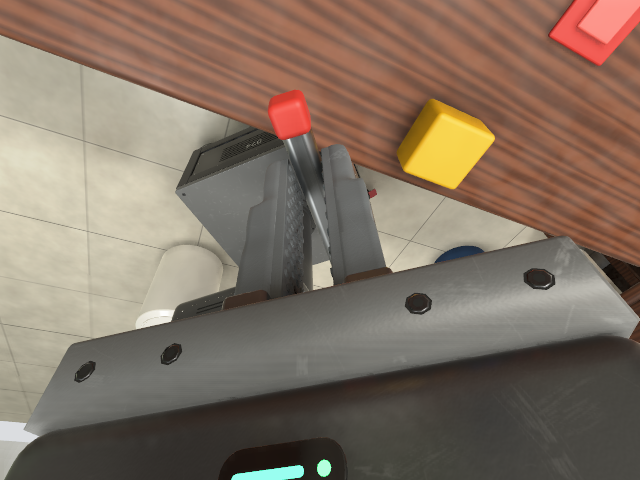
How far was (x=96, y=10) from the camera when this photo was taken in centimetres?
33.7

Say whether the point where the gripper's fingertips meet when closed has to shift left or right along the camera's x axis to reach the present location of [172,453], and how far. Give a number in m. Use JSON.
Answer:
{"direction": "left", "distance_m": 0.020}

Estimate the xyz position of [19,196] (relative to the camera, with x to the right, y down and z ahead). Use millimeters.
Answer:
(-1175, -170, 1346)

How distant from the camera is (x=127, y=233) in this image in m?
1.496

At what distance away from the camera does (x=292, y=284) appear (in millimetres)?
103

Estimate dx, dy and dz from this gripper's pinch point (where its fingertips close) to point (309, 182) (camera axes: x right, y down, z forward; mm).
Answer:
(-1, 5, -5)

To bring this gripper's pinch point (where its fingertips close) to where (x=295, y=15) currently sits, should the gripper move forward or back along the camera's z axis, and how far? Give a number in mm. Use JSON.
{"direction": "forward", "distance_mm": 195}

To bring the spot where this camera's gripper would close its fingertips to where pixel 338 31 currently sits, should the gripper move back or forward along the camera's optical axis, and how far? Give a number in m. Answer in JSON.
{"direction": "forward", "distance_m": 0.206}

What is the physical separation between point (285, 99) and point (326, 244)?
0.239 feet

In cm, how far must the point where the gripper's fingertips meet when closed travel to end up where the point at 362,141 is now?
31.2

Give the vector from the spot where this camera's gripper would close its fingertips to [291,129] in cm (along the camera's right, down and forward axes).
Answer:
(-0.7, -1.1, -2.3)

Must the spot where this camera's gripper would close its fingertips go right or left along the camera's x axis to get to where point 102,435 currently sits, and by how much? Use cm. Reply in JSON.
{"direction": "left", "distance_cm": 3.5}

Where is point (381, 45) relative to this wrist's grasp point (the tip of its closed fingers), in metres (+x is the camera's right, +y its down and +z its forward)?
(0.070, -0.178, 0.216)

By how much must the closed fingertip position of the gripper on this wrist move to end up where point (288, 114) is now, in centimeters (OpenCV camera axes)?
(-0.8, -1.6, -2.7)

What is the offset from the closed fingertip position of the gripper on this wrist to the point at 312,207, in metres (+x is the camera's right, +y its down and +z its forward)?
(0.000, 0.015, 0.004)

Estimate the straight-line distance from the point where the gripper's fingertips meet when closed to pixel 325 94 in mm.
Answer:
286

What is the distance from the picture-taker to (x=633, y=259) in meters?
0.621

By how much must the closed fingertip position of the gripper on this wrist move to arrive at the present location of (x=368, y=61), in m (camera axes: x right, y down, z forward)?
(0.057, -0.166, 0.227)
